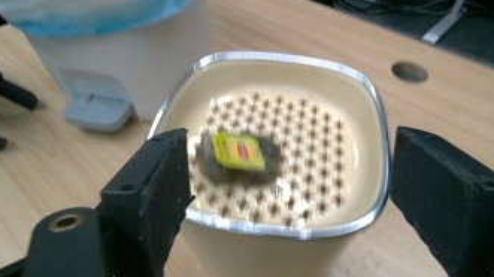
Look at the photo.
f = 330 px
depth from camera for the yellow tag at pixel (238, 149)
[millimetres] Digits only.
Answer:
202
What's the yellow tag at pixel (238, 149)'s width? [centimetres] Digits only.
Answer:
3.0
